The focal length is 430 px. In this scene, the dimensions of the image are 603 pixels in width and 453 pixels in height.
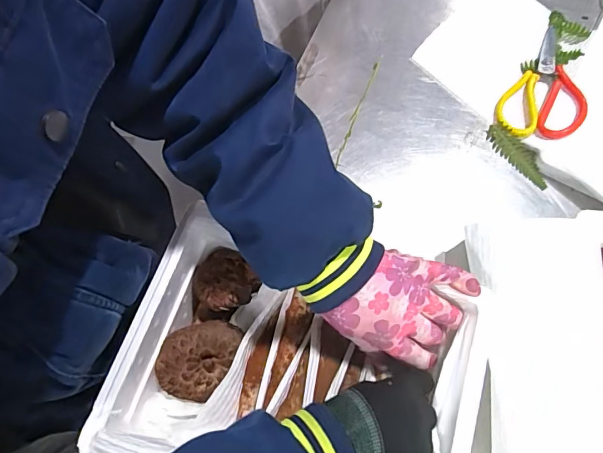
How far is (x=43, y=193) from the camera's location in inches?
8.18

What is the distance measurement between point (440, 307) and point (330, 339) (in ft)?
0.37

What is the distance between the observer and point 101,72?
221 millimetres

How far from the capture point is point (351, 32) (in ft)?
2.05

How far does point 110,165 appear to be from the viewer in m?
0.41

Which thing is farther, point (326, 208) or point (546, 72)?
point (546, 72)

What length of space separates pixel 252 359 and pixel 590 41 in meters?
0.60

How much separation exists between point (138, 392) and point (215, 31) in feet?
1.02

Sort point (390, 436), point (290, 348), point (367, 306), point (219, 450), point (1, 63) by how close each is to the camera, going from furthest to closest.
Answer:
1. point (290, 348)
2. point (367, 306)
3. point (390, 436)
4. point (219, 450)
5. point (1, 63)

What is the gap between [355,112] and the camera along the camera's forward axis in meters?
0.58

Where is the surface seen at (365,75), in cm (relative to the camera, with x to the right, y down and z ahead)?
(9.1, -21.3, 60.1)

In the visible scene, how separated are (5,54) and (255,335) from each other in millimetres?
316

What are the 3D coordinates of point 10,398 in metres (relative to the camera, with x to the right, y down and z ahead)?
(-0.190, 0.113, 0.299)

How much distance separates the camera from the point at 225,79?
280 mm

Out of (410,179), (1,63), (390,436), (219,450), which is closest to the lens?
(1,63)

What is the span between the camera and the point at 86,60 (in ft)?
0.70

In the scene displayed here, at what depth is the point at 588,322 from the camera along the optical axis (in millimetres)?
388

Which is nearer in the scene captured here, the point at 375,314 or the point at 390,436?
the point at 390,436

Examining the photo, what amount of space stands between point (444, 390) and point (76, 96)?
344 mm

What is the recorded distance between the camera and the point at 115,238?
34.9 centimetres

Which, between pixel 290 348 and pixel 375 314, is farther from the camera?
pixel 290 348

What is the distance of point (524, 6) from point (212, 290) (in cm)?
60.3

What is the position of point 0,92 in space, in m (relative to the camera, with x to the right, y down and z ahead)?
(-0.116, -0.052, 0.176)
